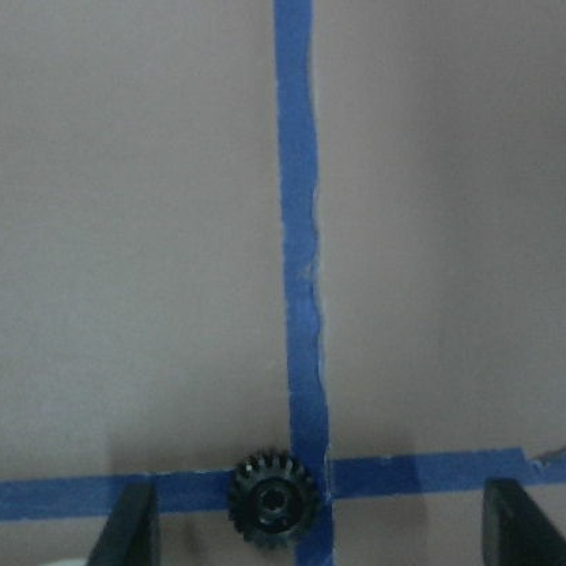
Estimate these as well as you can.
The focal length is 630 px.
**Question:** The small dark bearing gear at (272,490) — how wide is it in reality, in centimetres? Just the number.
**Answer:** 2.2

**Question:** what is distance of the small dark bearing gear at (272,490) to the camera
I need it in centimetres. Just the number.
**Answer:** 15.3

